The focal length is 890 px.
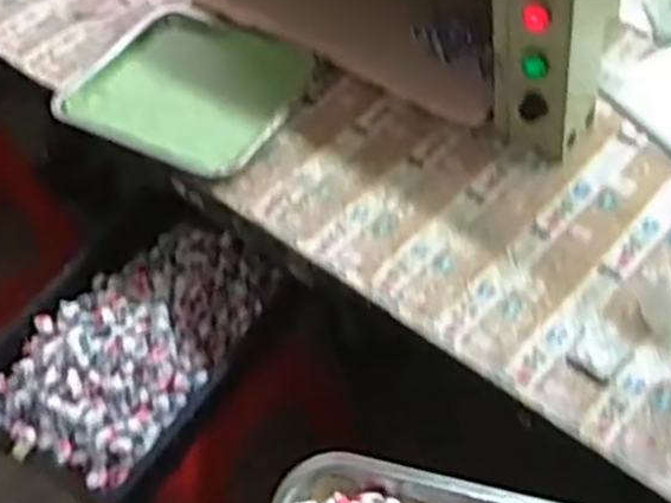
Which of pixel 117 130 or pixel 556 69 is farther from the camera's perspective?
pixel 117 130

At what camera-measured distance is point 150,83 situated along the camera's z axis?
1214 millimetres

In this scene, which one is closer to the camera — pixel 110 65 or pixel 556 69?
pixel 556 69

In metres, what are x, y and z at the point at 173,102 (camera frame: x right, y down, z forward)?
(-0.207, -0.195, 1.200)

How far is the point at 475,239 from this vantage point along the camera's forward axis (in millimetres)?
993

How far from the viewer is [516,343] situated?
904mm

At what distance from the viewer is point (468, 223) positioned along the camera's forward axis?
101.1 cm

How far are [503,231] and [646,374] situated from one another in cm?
23.0

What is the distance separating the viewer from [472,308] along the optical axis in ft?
3.076

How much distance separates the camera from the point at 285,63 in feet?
3.943

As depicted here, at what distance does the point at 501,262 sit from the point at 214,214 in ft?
1.204

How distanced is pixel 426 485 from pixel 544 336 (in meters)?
0.286

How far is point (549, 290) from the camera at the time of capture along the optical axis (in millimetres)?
934

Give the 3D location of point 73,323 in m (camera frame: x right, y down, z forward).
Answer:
(-0.336, 0.094, 1.218)

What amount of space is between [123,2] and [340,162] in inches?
18.64

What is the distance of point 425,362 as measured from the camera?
1.054 meters

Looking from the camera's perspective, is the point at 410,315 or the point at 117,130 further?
the point at 117,130

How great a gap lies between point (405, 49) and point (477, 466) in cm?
56.7

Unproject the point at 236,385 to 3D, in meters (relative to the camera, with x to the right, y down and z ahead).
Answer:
(-0.131, 0.183, 1.248)

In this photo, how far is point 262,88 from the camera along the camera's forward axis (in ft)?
3.913

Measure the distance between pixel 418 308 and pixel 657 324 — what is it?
248mm
